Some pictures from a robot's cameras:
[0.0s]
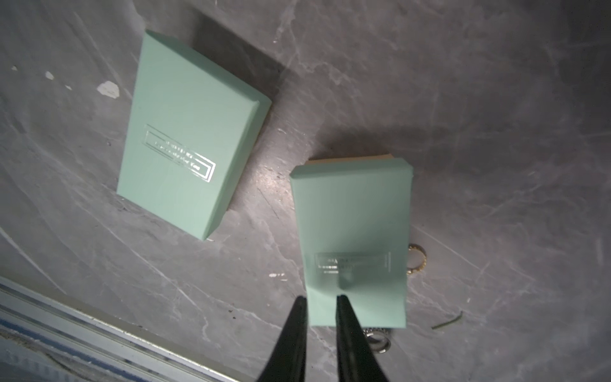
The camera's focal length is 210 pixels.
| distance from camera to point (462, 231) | 13 centimeters |
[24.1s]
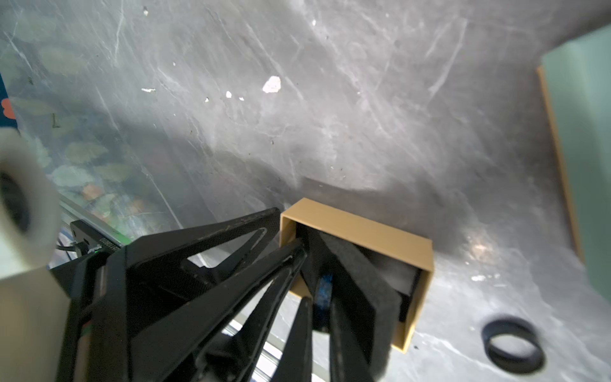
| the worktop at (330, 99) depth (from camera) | 11 centimeters |
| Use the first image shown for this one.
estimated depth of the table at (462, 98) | 11 centimeters |
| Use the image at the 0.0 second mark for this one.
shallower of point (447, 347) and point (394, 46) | point (394, 46) |
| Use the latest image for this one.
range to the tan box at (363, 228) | 11 centimeters |
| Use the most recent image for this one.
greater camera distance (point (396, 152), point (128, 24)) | point (128, 24) |
